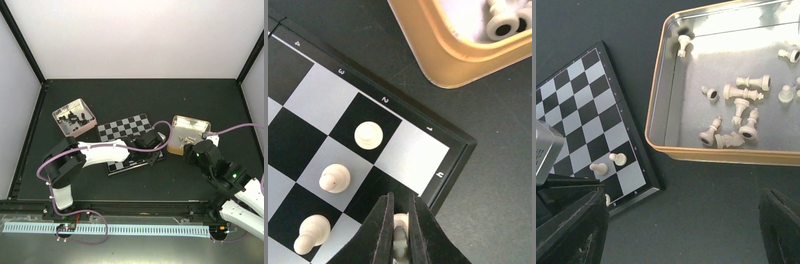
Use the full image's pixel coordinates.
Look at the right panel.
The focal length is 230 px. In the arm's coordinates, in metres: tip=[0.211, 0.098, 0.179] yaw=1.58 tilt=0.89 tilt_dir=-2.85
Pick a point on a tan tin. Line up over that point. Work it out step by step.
Tan tin: pixel (744, 153)
Where the gripper would land: (736, 211)
Offset right in the picture ≈ 0.018 m
Offset up in the picture ≈ 0.049 m
Picture right, in the arm's axes = (cos(yaw), sin(yaw)) = (cos(1.58), sin(1.58)) = (-0.009, 1.000)
Picture up, in the arm's axes = (-sin(yaw), cos(yaw)) = (-1.000, -0.009)
Move = offset right · picture right + offset up · picture up = 0.018 · (-0.009, 1.000) + 0.049 · (-1.000, -0.009) = (-0.049, 0.018) m
Goal = tip + move = (0.211, 0.098) + (-0.049, 0.018) = (0.162, 0.116) m
Length of the move = √((-0.049)² + 0.018²) = 0.052 m
Already lined up (within 0.02 m)? 0.052 ≥ 0.02, so no
